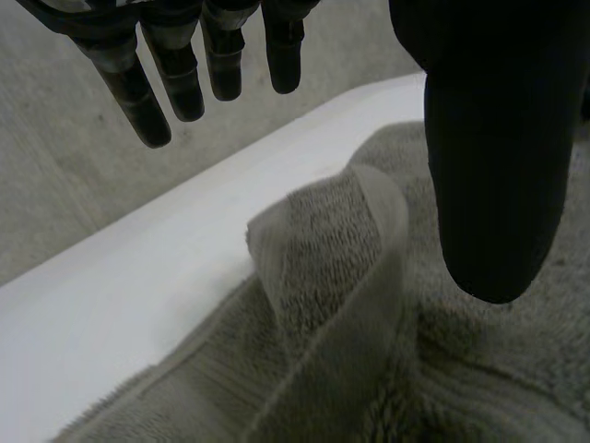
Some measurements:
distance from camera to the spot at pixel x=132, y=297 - 30cm
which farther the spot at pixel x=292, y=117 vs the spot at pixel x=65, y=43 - the spot at pixel x=292, y=117
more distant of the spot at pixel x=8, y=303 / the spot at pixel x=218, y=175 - the spot at pixel x=218, y=175
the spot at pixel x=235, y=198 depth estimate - 43cm
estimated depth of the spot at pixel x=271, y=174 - 47cm
